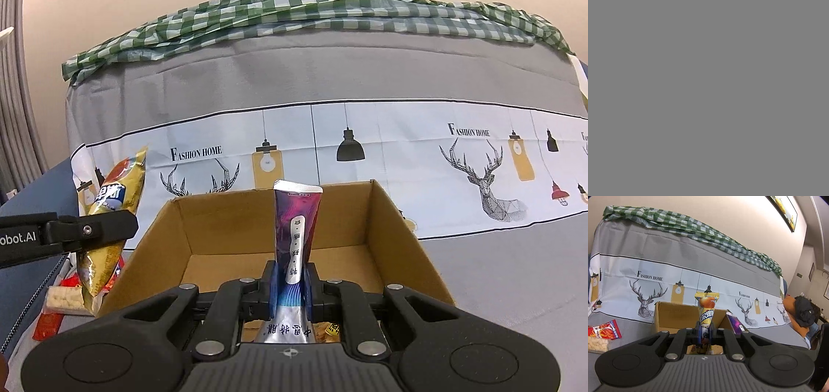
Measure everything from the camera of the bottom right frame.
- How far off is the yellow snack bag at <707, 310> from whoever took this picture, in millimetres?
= 150
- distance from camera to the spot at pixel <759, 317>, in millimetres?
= 790
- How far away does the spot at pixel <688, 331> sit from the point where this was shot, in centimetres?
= 10
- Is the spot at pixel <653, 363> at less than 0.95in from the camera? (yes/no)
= no
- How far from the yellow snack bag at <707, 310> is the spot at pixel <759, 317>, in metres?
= 0.78
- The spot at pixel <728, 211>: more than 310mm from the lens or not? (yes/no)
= yes
